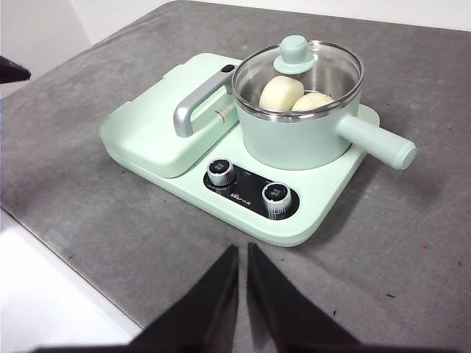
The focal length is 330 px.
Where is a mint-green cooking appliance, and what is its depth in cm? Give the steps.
Position in the image: (247, 172)
Endpoints: (179, 197), (361, 66)
Apparent size = sqrt((361 - 179)^2 + (197 - 66)^2) = 224 px
Actual size: about 27.9 cm
Depth = focal length * actual size / apparent size = 330 * 27.9 / 224 = 41.1 cm
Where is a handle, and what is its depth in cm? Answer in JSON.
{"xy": [184, 110], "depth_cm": 43.3}
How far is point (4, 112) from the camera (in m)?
0.755
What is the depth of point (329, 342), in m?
0.066
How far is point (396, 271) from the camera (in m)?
0.367
